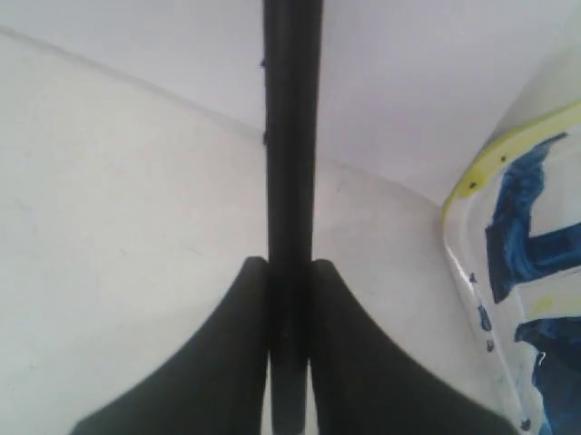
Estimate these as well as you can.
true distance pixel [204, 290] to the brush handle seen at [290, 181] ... 72 millimeters.
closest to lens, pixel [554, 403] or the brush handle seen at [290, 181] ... The brush handle seen at [290, 181].
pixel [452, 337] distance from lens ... 170 millimeters.
